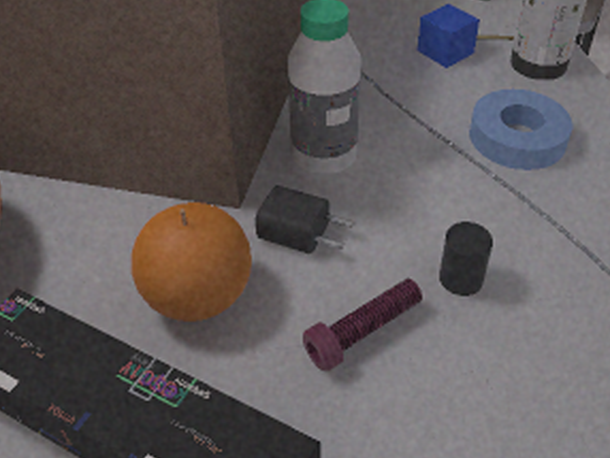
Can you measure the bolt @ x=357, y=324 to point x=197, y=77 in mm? approximately 166 millimetres
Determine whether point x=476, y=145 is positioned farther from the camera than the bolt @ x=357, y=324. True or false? true
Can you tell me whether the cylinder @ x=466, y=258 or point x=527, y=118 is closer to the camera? the cylinder @ x=466, y=258
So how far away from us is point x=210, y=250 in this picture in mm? approximately 375 millimetres
